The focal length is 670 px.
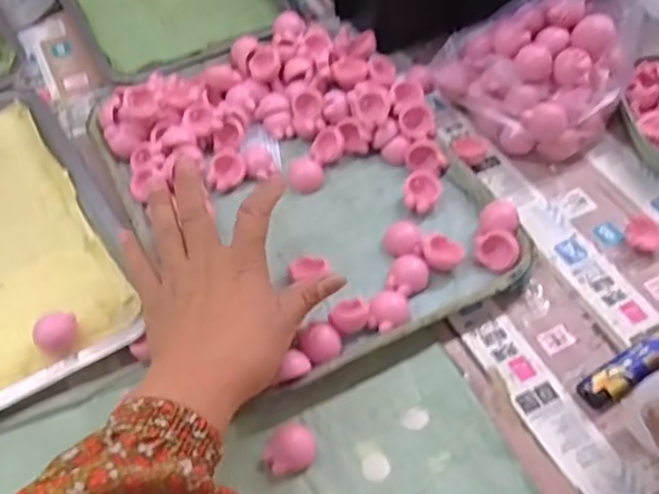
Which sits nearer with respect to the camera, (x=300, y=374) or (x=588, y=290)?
(x=300, y=374)

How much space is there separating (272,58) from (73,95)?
20.2 cm

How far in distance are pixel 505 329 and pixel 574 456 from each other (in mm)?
96

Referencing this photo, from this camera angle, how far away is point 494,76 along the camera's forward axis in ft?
1.87

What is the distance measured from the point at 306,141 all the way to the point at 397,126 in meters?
0.08

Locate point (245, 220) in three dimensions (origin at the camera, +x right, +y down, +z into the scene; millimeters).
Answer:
(-55, -17, 433)

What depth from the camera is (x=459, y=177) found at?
553mm

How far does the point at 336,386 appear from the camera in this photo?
0.46 meters

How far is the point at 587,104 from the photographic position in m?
0.55

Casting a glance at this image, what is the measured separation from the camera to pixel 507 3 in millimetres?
606

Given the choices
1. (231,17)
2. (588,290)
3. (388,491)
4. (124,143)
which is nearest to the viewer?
(388,491)

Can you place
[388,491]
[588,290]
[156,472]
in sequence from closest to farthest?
1. [156,472]
2. [388,491]
3. [588,290]

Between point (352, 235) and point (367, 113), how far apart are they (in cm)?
11.2

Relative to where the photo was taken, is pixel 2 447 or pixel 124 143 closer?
pixel 2 447

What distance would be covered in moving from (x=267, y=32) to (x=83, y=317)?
0.32 metres

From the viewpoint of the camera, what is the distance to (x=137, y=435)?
30.6 cm

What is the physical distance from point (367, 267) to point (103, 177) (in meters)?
0.23

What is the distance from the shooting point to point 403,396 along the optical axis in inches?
17.70

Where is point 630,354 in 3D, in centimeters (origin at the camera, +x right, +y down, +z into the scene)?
(20.0, 7.2, 46.1)

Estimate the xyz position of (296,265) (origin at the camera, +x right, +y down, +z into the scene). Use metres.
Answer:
(-0.025, 0.014, 0.498)

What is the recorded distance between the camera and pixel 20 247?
52.6 cm

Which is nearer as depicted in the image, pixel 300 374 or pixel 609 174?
pixel 300 374

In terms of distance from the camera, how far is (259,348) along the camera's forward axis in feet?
1.24
